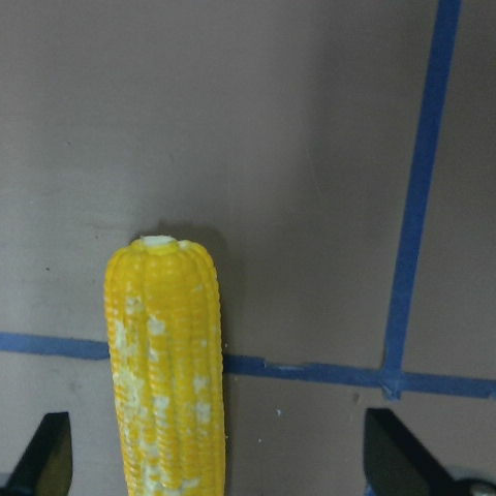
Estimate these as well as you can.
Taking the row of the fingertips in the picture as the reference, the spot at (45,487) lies below it.
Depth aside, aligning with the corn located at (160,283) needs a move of 0.7 inches left and 1.6 inches up.
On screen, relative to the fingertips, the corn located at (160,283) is higher.
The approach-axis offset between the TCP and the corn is 1.1 inches.
